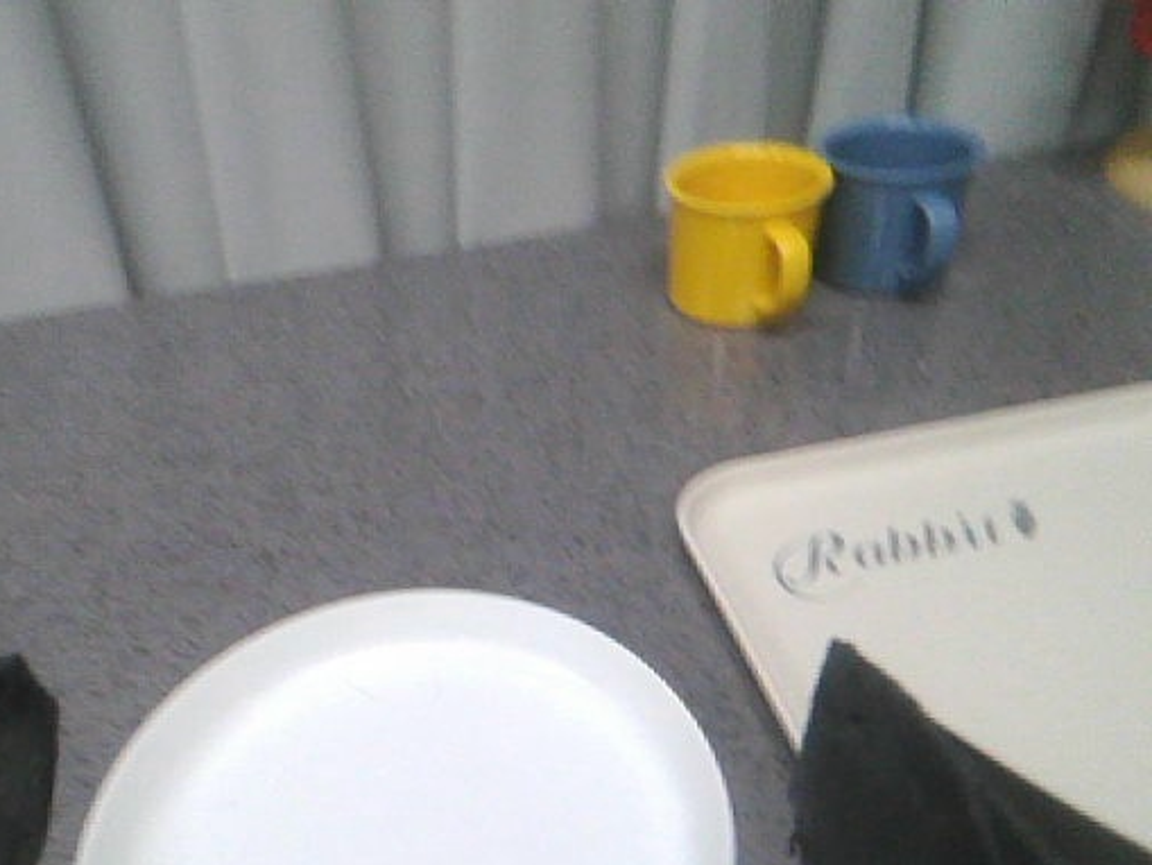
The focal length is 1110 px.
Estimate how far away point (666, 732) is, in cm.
34.9
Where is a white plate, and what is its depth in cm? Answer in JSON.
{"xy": [415, 843], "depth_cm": 34.1}
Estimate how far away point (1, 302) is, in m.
0.625
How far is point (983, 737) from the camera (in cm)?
34.5
